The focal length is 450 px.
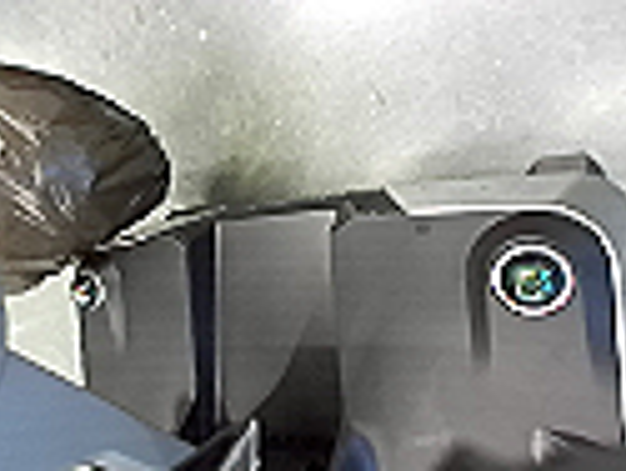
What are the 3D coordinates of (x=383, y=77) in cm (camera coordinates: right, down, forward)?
(10.0, -22.3, 63.5)

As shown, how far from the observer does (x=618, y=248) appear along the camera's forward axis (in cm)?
30.5

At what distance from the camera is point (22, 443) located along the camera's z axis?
254mm

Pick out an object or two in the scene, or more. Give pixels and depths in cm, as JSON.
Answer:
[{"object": "bag", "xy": [27, 162], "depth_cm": 50.3}]

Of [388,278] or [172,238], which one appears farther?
[172,238]

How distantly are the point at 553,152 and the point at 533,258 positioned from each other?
29.5 centimetres

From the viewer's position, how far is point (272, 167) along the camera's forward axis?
2.471 ft

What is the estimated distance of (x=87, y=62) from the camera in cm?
95.1

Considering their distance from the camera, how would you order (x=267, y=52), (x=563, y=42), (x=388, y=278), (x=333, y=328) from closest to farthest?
(x=388, y=278) < (x=333, y=328) < (x=563, y=42) < (x=267, y=52)

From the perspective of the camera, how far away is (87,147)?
53.0 cm

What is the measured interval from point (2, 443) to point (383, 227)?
290mm

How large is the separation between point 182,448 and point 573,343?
296 mm

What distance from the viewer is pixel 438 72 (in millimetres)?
596

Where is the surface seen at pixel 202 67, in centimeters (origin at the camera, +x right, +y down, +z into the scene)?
(-19.0, -29.2, 79.5)

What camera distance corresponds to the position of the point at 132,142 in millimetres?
555

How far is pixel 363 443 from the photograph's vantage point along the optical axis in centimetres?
40.1

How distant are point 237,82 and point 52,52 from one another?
520 millimetres

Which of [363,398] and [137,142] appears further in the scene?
[137,142]
